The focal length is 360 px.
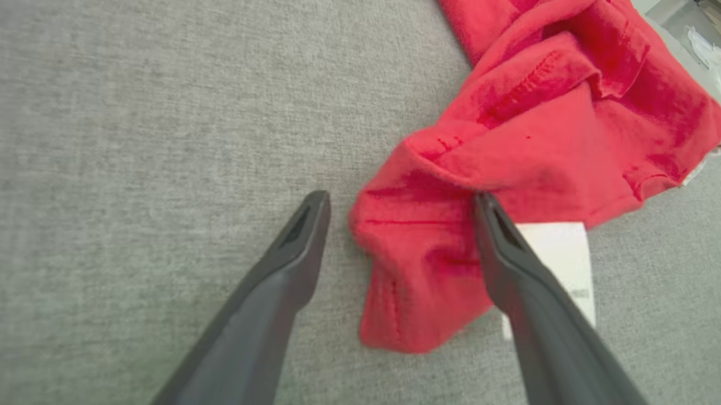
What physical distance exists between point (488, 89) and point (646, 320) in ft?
0.43

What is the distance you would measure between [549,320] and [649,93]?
0.19m

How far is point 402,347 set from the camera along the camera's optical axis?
0.10 m

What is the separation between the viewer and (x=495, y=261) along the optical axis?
84 millimetres

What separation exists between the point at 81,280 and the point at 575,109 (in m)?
0.16

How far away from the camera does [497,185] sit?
0.10 meters

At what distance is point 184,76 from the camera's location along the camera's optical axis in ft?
0.37

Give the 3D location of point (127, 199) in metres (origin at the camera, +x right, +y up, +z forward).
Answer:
(-0.059, 0.001, 0.094)

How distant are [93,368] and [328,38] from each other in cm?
12.8

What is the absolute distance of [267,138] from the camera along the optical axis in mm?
114

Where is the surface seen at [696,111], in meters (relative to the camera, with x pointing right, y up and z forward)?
(0.185, 0.050, 0.171)

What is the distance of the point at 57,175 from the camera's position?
90mm

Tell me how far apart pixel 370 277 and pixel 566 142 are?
0.08 m

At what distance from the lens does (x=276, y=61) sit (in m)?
0.13

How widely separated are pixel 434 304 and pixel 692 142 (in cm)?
18.2

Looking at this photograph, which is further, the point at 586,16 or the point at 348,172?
the point at 586,16

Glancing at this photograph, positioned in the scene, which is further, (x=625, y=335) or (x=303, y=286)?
(x=625, y=335)

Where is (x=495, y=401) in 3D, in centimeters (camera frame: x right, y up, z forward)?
(4.4, -6.4, 11.2)

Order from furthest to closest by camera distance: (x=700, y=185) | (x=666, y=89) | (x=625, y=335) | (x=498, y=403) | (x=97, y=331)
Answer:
(x=700, y=185), (x=666, y=89), (x=625, y=335), (x=498, y=403), (x=97, y=331)

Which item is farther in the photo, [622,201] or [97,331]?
[622,201]

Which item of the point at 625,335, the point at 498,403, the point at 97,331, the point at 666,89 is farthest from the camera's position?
the point at 666,89

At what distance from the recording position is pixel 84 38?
0.10m

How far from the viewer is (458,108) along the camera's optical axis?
13.0cm
